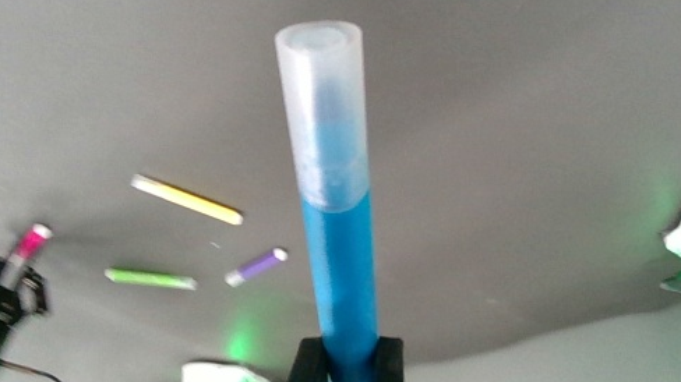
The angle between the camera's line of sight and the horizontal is 37 deg.
